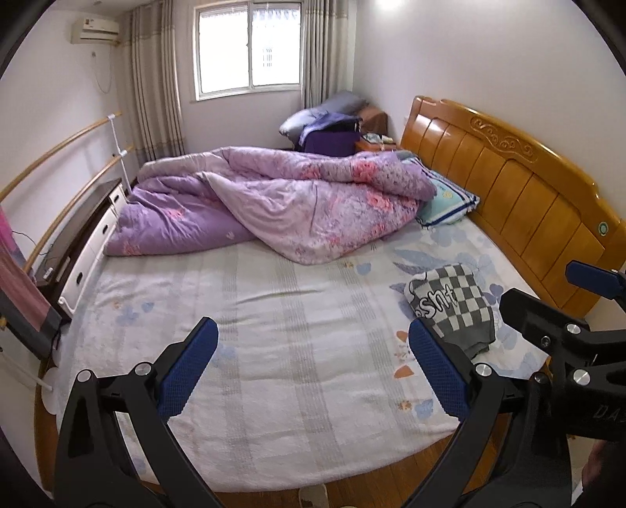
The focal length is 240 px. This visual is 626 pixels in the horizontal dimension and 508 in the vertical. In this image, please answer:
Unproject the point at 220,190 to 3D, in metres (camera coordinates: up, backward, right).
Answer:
(0.281, -1.025, -0.432)

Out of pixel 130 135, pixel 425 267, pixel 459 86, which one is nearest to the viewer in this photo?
pixel 425 267

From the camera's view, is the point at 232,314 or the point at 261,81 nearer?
the point at 232,314

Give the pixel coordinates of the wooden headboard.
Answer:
[520,195]

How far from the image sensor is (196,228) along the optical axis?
3.131 feet

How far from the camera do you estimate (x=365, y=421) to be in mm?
501

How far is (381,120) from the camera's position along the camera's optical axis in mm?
2186

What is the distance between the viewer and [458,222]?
1145mm

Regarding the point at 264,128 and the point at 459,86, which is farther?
the point at 264,128

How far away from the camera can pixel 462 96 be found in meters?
1.127

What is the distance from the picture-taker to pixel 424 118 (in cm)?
148.1

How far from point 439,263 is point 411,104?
159.9 cm

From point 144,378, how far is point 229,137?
3.378 meters

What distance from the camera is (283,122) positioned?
2.916 metres

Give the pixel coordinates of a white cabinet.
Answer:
(90, 245)

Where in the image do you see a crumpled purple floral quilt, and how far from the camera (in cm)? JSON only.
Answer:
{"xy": [282, 199], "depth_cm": 101.9}

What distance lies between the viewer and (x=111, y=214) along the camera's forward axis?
1675 millimetres

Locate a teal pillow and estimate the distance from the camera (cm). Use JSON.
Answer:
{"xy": [446, 201], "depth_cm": 115.4}

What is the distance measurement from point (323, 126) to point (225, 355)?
2.141 m

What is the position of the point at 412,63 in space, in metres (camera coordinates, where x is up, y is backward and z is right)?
(1.652, -1.479, 0.865)

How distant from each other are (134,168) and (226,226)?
2.868 m
